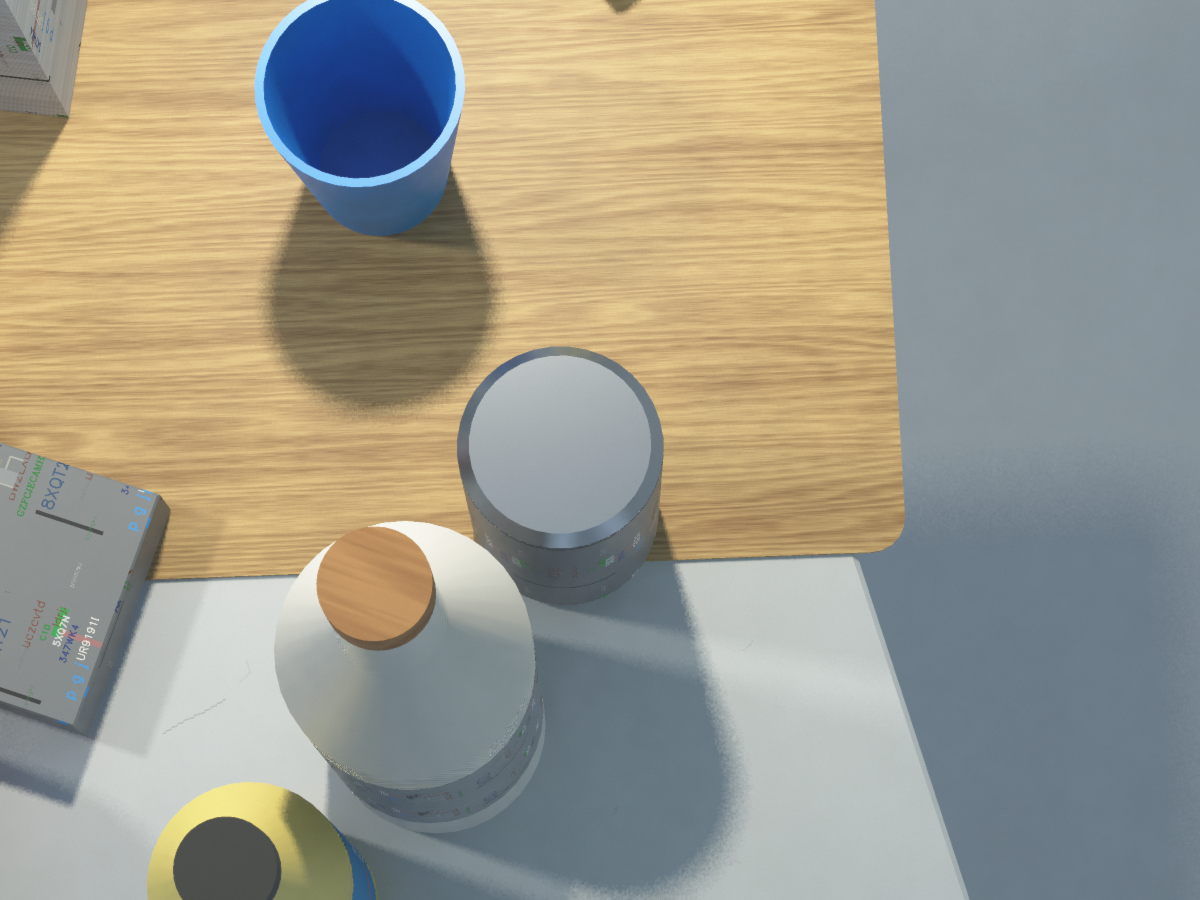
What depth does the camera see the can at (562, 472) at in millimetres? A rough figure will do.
994
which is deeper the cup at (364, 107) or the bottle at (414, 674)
cup
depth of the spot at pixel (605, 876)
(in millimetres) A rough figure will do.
1090
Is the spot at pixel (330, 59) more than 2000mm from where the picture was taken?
No
